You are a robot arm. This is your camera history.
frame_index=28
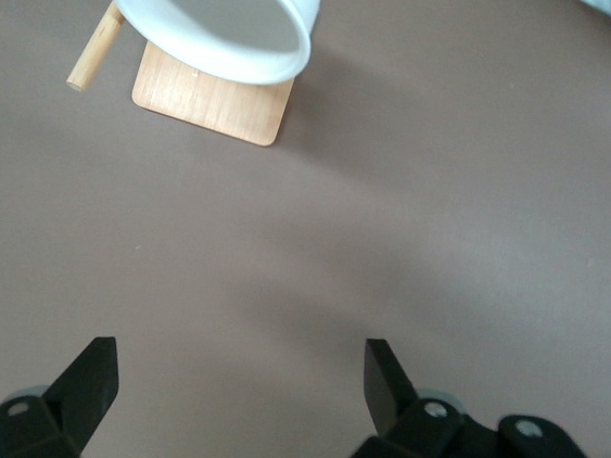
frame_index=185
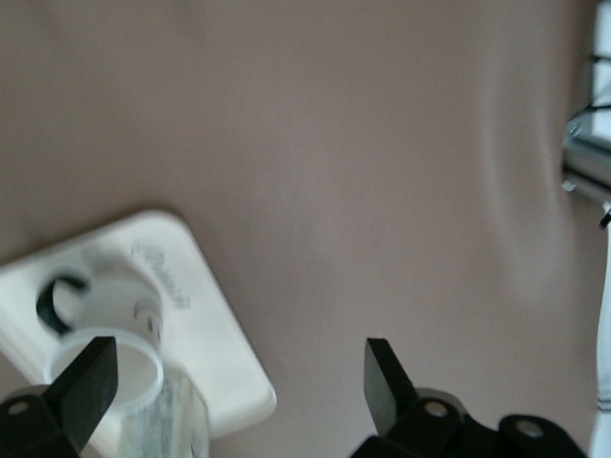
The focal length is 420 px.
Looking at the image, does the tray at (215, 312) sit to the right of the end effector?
No
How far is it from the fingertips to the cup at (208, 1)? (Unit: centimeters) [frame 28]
Approximately 17.2 cm
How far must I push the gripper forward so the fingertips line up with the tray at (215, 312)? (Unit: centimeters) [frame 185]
Approximately 27.1 cm
